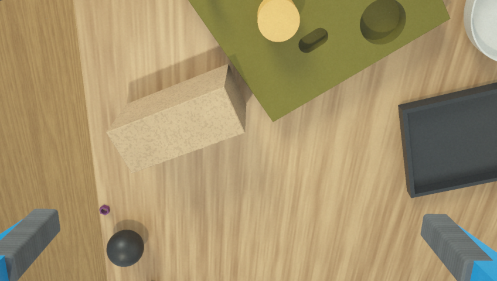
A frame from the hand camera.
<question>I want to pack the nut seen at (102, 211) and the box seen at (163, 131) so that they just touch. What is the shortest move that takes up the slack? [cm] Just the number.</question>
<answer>9.7</answer>
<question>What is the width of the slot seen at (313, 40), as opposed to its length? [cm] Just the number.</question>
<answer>1.4</answer>
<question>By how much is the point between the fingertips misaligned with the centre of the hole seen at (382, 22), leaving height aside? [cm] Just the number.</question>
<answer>10.8</answer>
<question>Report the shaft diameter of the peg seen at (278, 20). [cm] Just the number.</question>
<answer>3.2</answer>
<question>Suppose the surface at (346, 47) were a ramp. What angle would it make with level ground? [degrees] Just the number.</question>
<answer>0</answer>
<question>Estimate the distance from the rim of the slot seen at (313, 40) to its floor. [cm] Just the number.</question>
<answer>1.2</answer>
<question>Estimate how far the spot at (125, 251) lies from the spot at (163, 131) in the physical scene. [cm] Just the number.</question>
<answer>16.8</answer>
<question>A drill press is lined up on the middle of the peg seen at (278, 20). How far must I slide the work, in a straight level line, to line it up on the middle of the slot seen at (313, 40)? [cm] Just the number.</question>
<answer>3.7</answer>
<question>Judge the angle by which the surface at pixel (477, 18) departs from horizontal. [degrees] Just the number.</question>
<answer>0</answer>
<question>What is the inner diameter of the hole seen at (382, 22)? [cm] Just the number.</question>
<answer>3.7</answer>
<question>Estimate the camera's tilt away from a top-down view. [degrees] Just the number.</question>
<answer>27</answer>
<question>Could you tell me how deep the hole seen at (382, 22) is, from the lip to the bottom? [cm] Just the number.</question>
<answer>1.7</answer>
